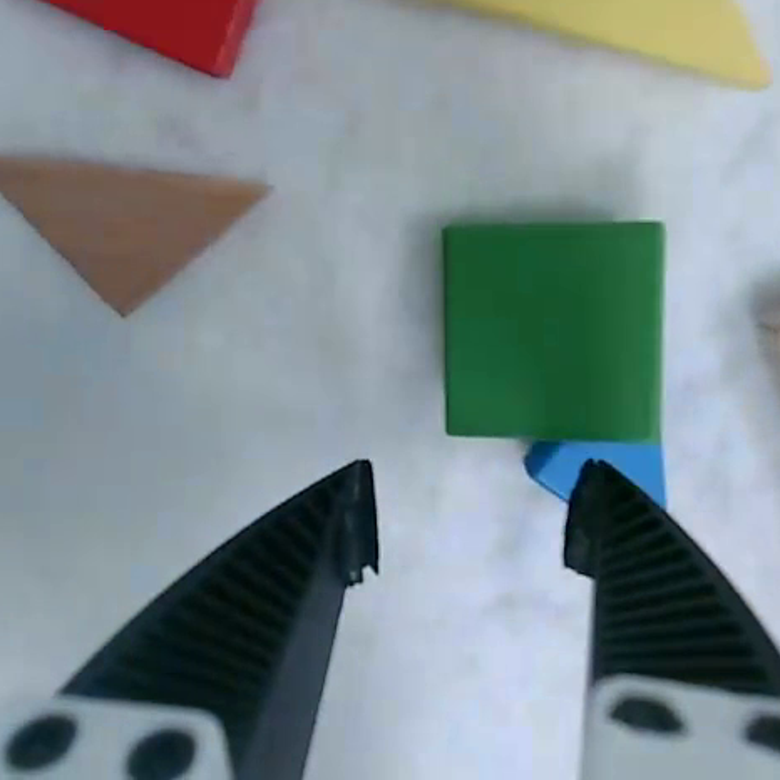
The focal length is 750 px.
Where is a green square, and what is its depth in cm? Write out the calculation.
Location: (551, 327)
Endpoints: (446, 331), (660, 331)
Span in pixels = 660 - 446 = 214 px
Physical span ≈ 3.5 cm
Depth = focal length · physical span / span in pixels = 750 · 3.5 / 214 = 12.3 cm
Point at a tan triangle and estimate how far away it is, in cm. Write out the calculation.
Location: (112, 220)
Endpoints: (103, 299), (118, 168)
Span in pixels = √((118 - 103)² + (299 - 168)²) = 132 px
Physical span ≈ 2.2 cm
Depth = focal length · physical span / span in pixels = 750 · 2.2 / 132 = 12.5 cm
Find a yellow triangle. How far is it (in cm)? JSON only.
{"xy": [581, 17], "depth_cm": 11.4}
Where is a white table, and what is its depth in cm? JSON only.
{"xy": [81, 446], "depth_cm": 14.5}
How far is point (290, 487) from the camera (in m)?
0.149
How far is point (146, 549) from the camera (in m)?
0.152
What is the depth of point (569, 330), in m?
0.125
